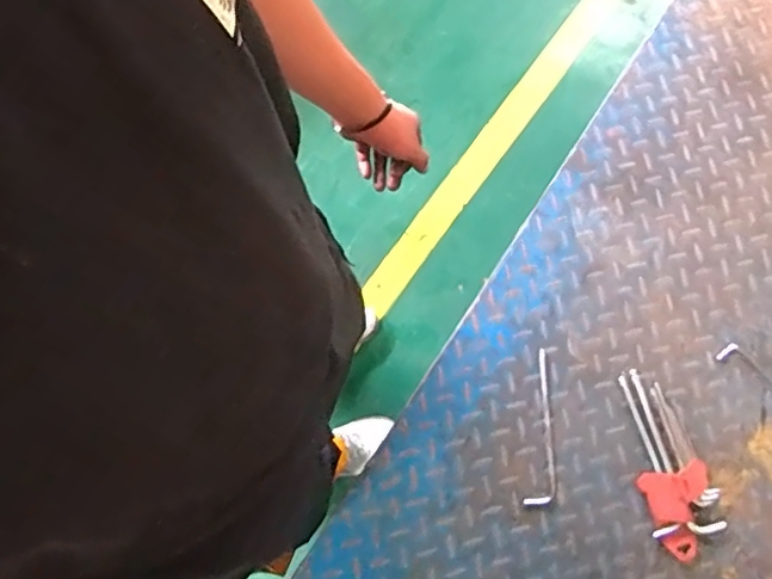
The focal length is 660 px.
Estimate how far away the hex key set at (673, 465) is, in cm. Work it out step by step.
Edges: (631, 369), (692, 561)
Actual span ≈ 24.0 cm
Apparent span = sqrt((692 - 631)^2 + (561 - 369)^2) = 201 px
Distance = focal length * actual span / apparent span = 660 * 24.0 / 201 = 78.8 cm
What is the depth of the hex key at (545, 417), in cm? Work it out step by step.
Edges: (546, 348), (528, 509)
Actual span ≈ 19.7 cm
Apparent span = sqrt((546 - 528)^2 + (509 - 348)^2) = 162 px
Distance = focal length * actual span / apparent span = 660 * 19.7 / 162 = 80.3 cm
